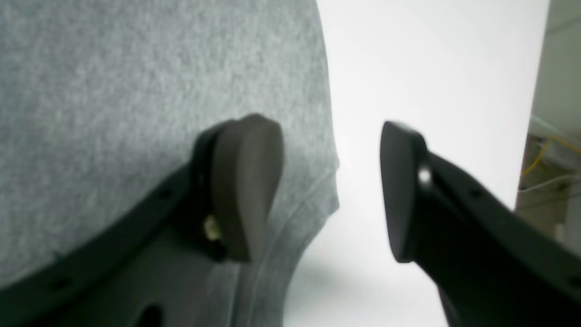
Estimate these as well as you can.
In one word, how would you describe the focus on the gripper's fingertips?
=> Blurry
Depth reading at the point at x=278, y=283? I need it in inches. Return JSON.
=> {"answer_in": 8.0}
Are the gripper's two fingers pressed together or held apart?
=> The two fingers are held apart, with a gap between them.
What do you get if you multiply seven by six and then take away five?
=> You get 37, because seven times six is 42 and 42 minus five is 37.
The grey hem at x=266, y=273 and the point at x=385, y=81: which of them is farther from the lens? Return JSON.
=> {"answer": "point at x=385, y=81"}
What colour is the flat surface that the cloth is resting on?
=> The surface under the cloth is white.
